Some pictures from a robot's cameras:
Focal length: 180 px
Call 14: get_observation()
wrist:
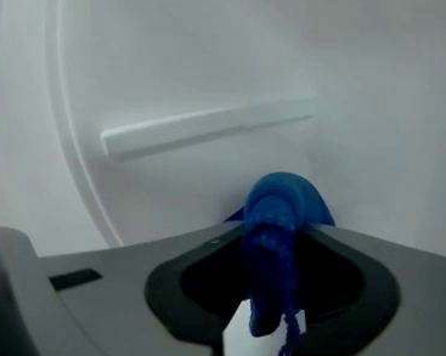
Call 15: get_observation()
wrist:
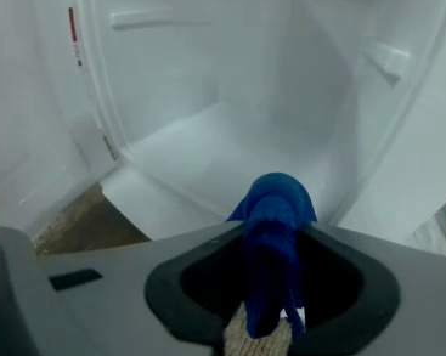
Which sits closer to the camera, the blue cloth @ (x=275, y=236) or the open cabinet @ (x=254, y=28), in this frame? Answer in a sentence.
Of the blue cloth @ (x=275, y=236) and the open cabinet @ (x=254, y=28), the one in front from the camera's view is the blue cloth.

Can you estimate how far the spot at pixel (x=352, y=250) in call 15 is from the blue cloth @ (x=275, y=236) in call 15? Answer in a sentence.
The distance from the blue cloth @ (x=275, y=236) in call 15 to the spot at pixel (x=352, y=250) in call 15 is 0.037 meters.

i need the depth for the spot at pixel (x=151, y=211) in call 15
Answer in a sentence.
The spot at pixel (x=151, y=211) in call 15 appears at a camera distance of 0.218 meters.

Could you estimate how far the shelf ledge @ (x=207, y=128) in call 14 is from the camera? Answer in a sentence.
The camera depth at the shelf ledge @ (x=207, y=128) in call 14 is 0.096 meters.

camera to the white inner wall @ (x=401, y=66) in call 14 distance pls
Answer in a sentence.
The image puts the white inner wall @ (x=401, y=66) in call 14 at a depth of 0.055 meters.

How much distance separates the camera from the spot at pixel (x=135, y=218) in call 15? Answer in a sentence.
The distance from the camera to the spot at pixel (x=135, y=218) in call 15 is 0.220 meters.

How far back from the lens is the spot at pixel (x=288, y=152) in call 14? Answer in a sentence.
From the lens, the spot at pixel (x=288, y=152) in call 14 is about 0.125 meters away.

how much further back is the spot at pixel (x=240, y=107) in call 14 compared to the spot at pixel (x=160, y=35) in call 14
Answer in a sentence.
Subtracting the depth of the spot at pixel (x=160, y=35) in call 14 from that of the spot at pixel (x=240, y=107) in call 14 gives 0.027 meters.

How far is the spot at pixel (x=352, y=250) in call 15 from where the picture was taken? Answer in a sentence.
The camera depth at the spot at pixel (x=352, y=250) in call 15 is 0.063 meters.

